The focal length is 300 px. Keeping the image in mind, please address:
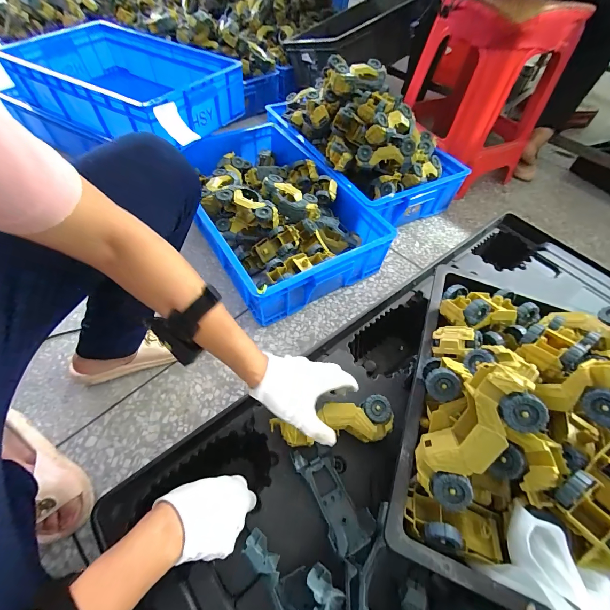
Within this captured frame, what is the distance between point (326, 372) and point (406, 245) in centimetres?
59.3

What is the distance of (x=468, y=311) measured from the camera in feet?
1.414

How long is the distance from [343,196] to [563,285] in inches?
21.37

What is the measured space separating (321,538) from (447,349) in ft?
0.977

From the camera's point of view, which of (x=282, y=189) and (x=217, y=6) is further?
(x=217, y=6)

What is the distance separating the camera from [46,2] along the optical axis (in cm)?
116.3

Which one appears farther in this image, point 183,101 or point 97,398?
point 183,101

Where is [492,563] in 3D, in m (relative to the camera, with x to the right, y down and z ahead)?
(0.202, 0.277, 0.322)

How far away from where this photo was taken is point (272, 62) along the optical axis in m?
1.225

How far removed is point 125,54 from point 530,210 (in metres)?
1.503

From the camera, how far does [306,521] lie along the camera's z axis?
398mm

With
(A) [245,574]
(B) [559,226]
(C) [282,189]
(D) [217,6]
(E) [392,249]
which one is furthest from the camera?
(D) [217,6]

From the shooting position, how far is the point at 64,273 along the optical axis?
1.254 ft

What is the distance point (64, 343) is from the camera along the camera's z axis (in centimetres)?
64.6

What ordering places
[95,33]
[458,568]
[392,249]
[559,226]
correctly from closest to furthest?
[458,568] < [392,249] < [559,226] < [95,33]

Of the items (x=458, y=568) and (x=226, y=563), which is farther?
(x=226, y=563)

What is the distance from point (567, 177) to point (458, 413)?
1.233m

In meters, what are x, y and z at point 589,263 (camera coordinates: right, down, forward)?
(0.655, -0.095, 0.691)

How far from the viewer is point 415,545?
12.37 inches

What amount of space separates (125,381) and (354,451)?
1.558ft

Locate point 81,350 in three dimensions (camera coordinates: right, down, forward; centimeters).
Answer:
(-40.0, 8.2, 53.8)

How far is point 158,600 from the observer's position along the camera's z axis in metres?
0.358

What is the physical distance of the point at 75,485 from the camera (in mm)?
478
